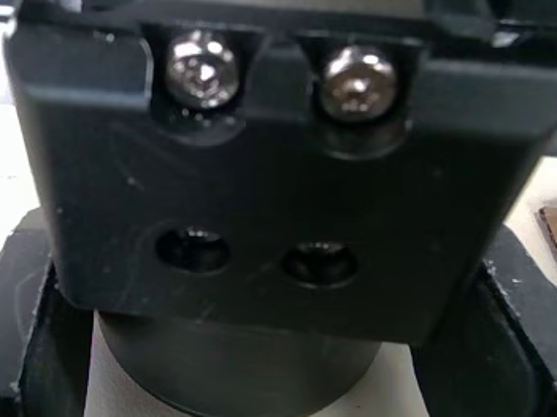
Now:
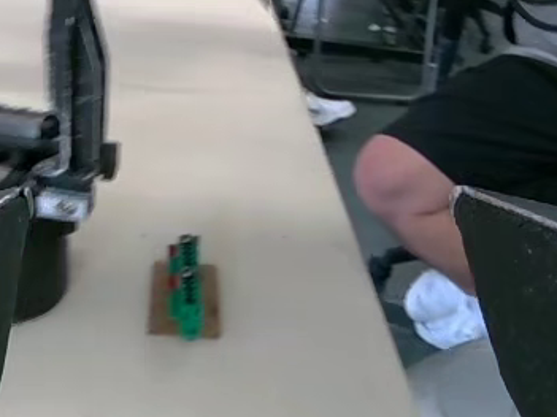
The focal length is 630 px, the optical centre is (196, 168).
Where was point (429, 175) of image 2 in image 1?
out of view
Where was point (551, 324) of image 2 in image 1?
on the gripper
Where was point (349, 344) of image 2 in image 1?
out of view
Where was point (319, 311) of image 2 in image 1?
out of view
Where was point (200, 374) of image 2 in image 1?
out of view
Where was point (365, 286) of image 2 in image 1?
out of view
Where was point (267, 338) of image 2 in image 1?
out of view
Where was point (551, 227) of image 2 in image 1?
on the gripper
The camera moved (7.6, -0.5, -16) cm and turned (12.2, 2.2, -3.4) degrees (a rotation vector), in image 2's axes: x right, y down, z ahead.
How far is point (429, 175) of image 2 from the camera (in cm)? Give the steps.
In image 1: out of view, so can't triangulate
Depth ≈ 91.1 cm
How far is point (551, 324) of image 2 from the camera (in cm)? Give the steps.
In image 1: it moves with the camera, so can't triangulate
Depth ≈ 7.5 cm
